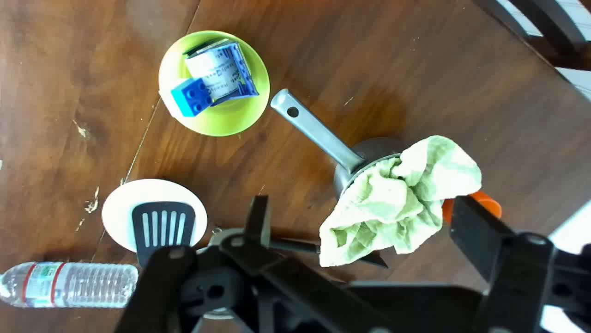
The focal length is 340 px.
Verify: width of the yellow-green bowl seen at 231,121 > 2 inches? Yes.
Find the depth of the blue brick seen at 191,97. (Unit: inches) From where the picture was taken, the blue brick seen at 191,97 is about 14.1 inches away.
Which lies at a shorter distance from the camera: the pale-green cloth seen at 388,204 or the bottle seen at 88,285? From the camera's viewpoint, the closer of the pale-green cloth seen at 388,204 and the bottle seen at 88,285 is the pale-green cloth.
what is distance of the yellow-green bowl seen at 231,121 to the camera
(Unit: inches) As far as I can tell, the yellow-green bowl seen at 231,121 is 16.1 inches from the camera.
